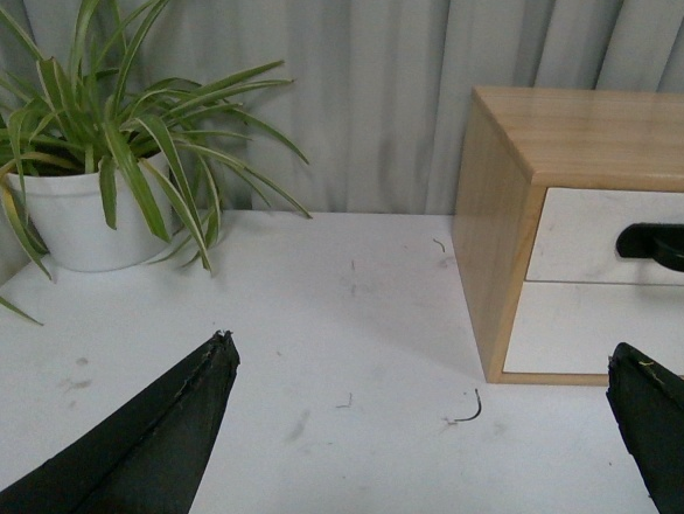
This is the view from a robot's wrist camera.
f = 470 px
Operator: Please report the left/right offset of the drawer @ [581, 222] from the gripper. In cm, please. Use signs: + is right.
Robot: 14.2
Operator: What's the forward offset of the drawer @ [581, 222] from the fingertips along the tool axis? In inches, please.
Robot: 8.6
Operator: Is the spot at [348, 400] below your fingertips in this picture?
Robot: yes
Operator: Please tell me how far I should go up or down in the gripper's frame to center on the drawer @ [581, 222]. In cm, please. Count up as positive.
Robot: -8.7
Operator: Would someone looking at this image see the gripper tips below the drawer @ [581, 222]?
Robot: yes
